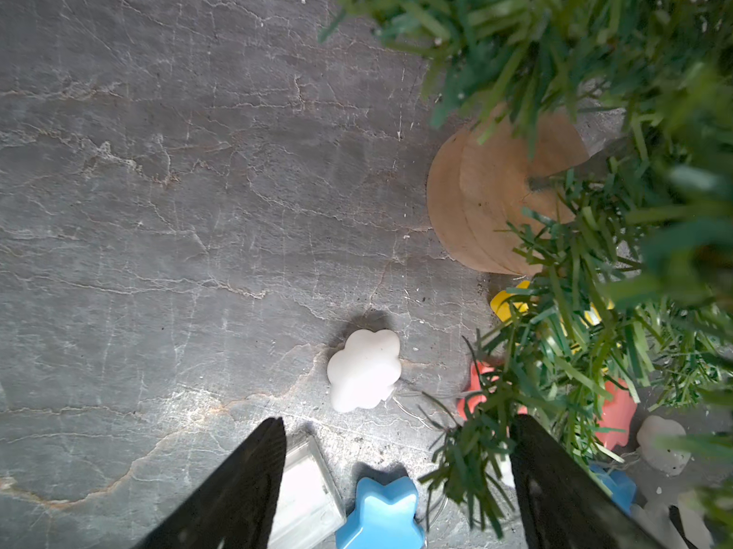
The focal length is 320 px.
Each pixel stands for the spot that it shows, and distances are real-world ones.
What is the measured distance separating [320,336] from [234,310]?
0.177 ft

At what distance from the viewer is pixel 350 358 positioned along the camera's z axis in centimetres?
19.5

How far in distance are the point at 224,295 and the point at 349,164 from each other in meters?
0.110

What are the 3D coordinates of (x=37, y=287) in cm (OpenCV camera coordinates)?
(-16.8, 0.6, 18.2)

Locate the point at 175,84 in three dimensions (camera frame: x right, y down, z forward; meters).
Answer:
(-0.110, -0.103, 0.191)

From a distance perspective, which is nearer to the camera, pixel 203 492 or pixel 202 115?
pixel 203 492

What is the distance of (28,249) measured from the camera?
180mm

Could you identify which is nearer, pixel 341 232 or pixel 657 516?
pixel 341 232

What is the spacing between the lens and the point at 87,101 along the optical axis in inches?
7.20

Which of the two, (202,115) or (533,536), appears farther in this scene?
(202,115)

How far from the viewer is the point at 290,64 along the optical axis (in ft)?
0.669

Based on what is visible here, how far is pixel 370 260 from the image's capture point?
8.64 inches

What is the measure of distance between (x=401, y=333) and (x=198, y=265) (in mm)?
134

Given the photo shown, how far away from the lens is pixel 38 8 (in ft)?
0.580

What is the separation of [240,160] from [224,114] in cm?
2.7

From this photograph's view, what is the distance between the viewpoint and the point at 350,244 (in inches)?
8.51

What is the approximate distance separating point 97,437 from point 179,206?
124 mm

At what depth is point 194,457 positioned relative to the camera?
20.0cm

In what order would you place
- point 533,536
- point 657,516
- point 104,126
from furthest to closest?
point 657,516, point 104,126, point 533,536

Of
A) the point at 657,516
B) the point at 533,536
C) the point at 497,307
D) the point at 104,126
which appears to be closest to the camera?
the point at 533,536

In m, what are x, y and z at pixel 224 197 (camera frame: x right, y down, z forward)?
(-0.084, -0.044, 0.198)

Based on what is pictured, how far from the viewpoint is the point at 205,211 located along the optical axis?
0.197 m

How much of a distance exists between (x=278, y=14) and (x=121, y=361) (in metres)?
0.214
